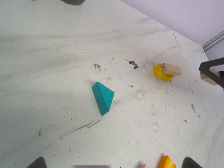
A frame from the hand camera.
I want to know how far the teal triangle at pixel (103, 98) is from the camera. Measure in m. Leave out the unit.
0.253
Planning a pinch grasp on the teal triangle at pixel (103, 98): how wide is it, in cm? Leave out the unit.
3.9
